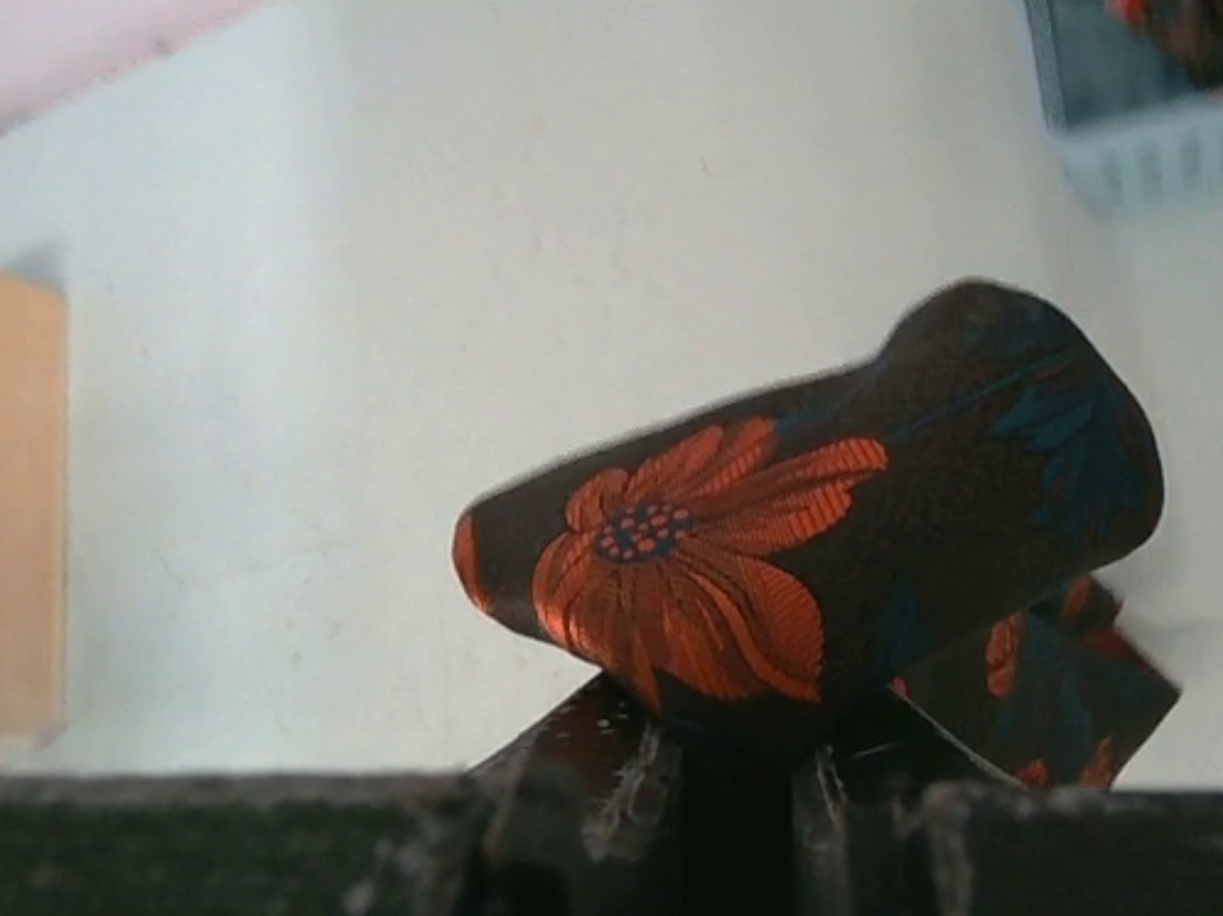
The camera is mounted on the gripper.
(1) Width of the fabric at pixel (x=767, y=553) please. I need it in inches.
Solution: 1.3 in
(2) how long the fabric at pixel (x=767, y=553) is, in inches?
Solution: Around 2.4 in long.
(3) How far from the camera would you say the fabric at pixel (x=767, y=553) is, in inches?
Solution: Roughly 3.8 in from the viewpoint.
